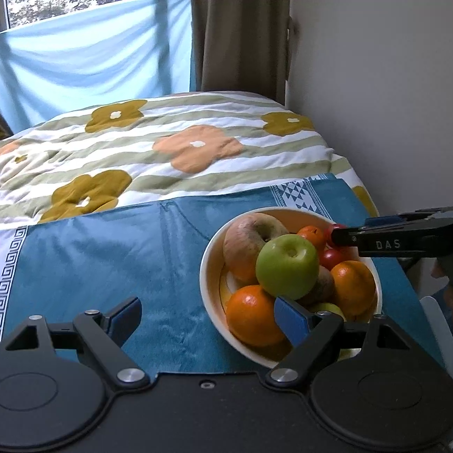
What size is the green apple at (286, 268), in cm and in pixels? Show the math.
Physical span ≈ 5.3 cm
Edges: (271, 295), (304, 238)
Apparent span = √((304 − 271)² + (295 − 238)²) = 66 px
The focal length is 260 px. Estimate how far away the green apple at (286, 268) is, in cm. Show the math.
Depth = focal length × physical span ÷ apparent span = 260 × 5.3 ÷ 66 = 20.9 cm
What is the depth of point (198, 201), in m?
0.378
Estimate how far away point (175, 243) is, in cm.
32.8
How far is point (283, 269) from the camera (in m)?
0.192
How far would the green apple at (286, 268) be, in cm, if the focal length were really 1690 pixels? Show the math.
Depth = focal length × physical span ÷ apparent span = 1690 × 5.3 ÷ 66 = 135.7 cm
